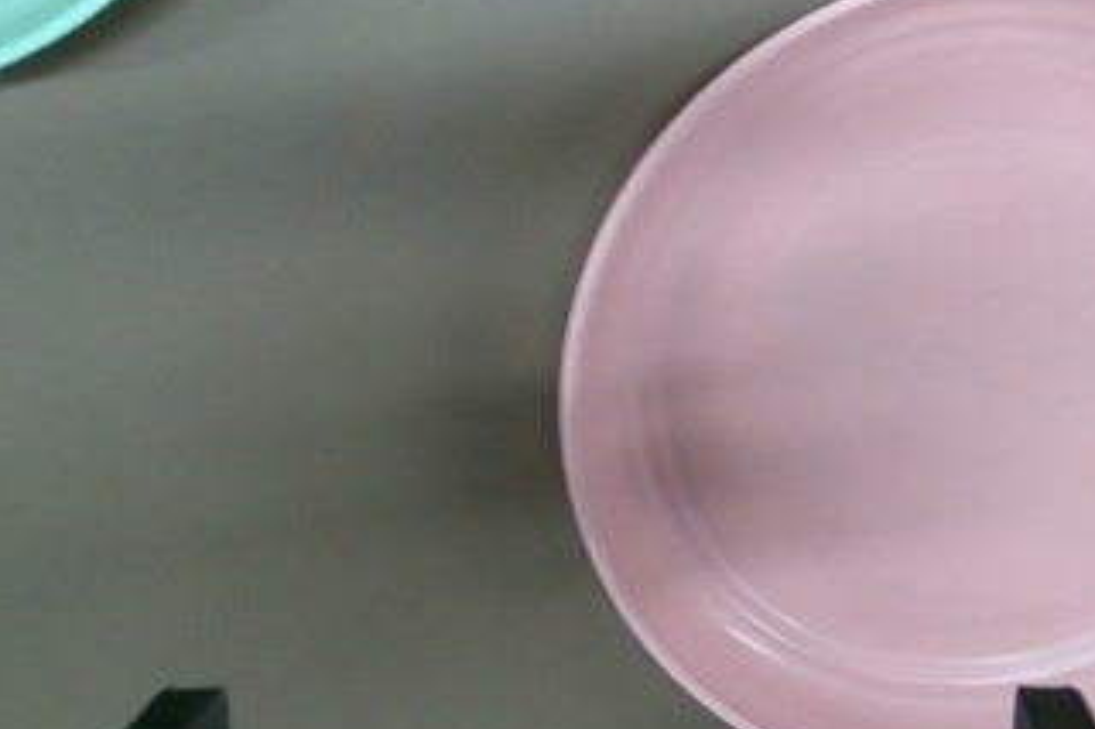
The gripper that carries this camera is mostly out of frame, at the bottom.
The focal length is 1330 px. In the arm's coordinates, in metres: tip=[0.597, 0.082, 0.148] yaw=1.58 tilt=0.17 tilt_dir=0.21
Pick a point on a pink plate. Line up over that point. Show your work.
Pink plate: at (1007, 354)
Spot straight below the gripper: (639, 342)
Offset right in the picture ≈ 0.087 m
Offset up in the picture ≈ -0.012 m
Picture right, in the arm's axes = (cos(yaw), sin(yaw)) = (cos(1.58), sin(1.58)) = (-0.009, 1.000)
Picture up, in the arm's axes = (-sin(yaw), cos(yaw)) = (-1.000, -0.009)
Move = offset right · picture right + offset up · picture up = 0.087 · (-0.009, 1.000) + (-0.012) · (-1.000, -0.009) = (0.011, 0.087) m
Goal = tip + move = (0.597, 0.082) + (0.011, 0.087) = (0.608, 0.169) m
Distance to move = √(0.011² + 0.087²) = 0.088 m
Lined up already (within 0.02 m)? 0.088 ≥ 0.02, so no
